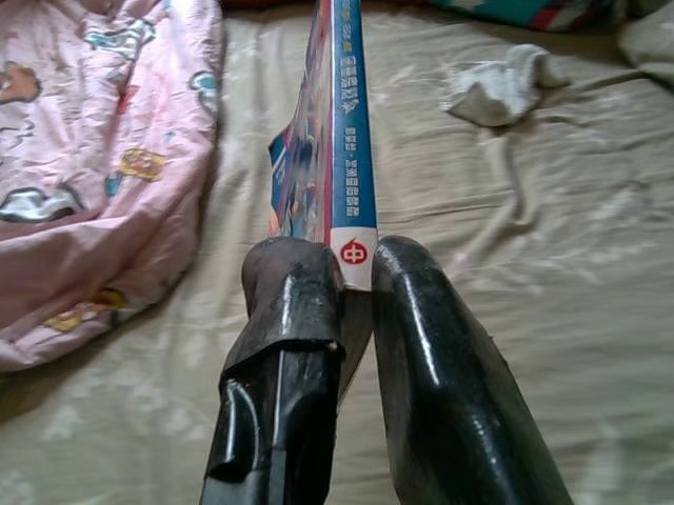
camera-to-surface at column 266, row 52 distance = 806 millimeters
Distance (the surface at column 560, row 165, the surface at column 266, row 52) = 571 millimeters
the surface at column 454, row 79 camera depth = 675 millimeters
